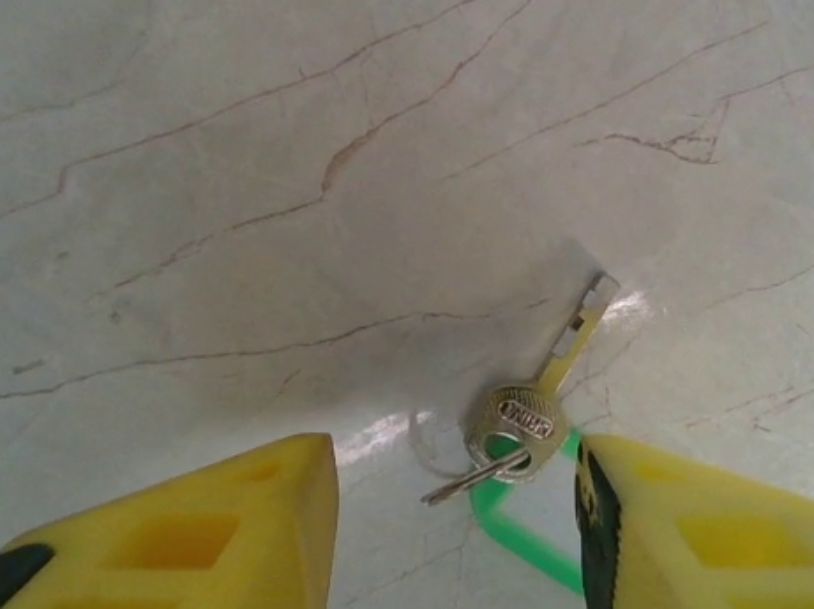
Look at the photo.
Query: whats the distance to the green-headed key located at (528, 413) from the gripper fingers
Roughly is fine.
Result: 18 mm
